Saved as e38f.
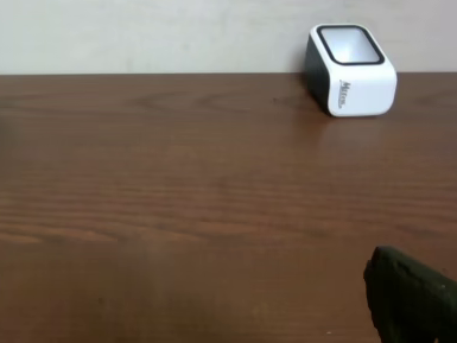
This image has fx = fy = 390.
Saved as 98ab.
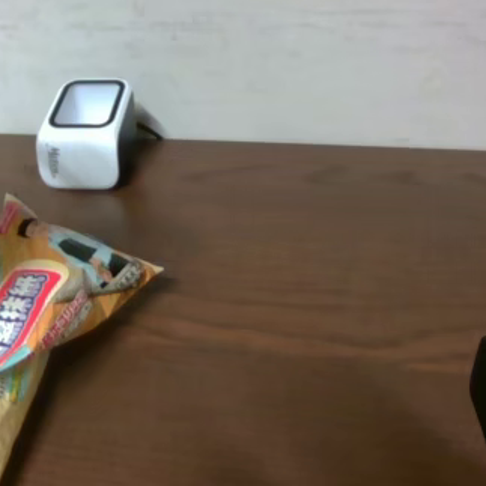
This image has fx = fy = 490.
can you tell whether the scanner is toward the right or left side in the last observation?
left

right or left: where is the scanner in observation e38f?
right

